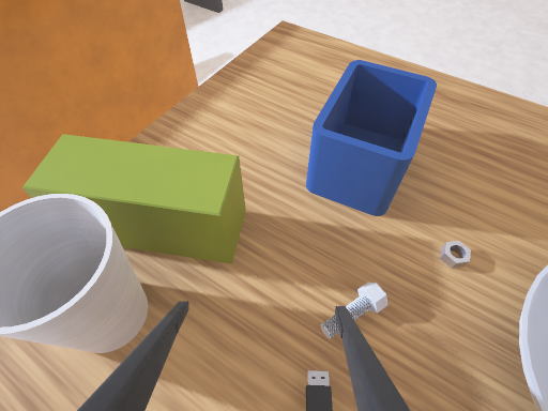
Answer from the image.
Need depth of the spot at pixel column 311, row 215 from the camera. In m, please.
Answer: 0.306
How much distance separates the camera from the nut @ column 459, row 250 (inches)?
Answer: 11.0
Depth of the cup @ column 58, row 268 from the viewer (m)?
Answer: 0.230
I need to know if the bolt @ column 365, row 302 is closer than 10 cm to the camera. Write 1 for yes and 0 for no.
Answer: 0
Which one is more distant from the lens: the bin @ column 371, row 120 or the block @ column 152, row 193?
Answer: bin
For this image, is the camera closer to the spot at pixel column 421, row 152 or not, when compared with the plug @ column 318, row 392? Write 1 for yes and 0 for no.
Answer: 0
